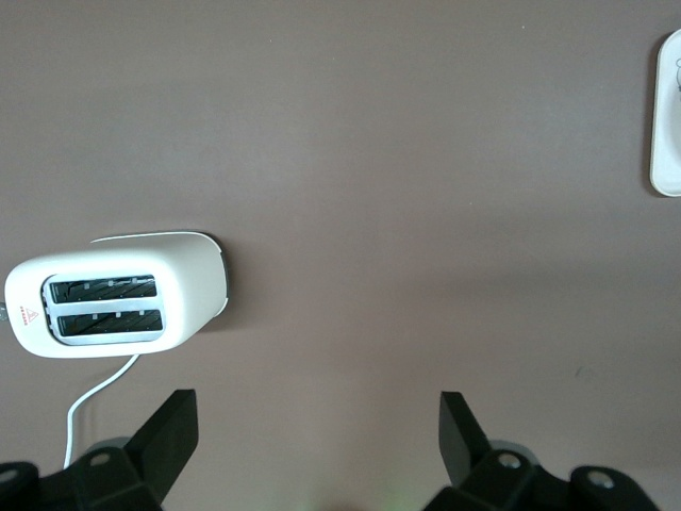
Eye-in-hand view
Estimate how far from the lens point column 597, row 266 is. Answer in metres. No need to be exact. 0.61 m
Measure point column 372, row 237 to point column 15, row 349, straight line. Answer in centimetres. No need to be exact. 61 cm
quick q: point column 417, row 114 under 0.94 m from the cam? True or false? true
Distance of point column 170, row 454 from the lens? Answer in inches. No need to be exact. 5 in
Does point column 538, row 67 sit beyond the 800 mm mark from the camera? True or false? false
